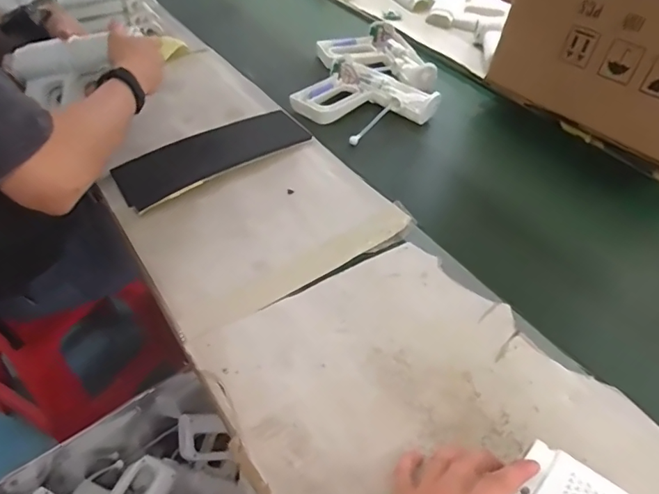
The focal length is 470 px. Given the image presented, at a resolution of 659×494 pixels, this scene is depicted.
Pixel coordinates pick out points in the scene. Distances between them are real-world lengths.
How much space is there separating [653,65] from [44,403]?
1.282 metres

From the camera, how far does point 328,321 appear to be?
552 millimetres

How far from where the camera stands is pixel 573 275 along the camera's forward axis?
2.595 ft

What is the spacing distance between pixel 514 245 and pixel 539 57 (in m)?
0.312

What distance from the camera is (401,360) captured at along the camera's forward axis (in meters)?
0.521

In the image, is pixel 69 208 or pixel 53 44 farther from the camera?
pixel 53 44

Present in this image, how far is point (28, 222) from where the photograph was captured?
0.635 m

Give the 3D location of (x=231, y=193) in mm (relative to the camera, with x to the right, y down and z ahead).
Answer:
(-146, -80, 688)

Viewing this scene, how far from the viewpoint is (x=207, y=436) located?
0.969 m

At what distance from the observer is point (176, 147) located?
2.502 feet

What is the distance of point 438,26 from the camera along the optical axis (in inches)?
45.78

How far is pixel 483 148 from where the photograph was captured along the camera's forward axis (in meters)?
0.868

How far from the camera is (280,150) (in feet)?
2.452

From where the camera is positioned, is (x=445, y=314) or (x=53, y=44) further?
(x=53, y=44)

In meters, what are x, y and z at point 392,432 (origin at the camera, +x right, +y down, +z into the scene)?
(0.061, 0.182, 0.470)

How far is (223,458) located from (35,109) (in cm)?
75.9

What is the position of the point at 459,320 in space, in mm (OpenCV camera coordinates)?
(147, 84, 550)

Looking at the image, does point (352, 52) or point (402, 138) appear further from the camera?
point (352, 52)

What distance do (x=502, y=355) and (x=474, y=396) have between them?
0.197 feet

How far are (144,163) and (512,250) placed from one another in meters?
0.624

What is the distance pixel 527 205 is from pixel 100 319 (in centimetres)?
111.2

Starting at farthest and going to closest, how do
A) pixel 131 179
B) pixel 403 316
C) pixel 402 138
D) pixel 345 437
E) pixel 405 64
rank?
pixel 405 64 → pixel 402 138 → pixel 131 179 → pixel 403 316 → pixel 345 437

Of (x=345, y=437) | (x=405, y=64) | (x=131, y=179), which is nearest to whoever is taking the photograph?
(x=345, y=437)
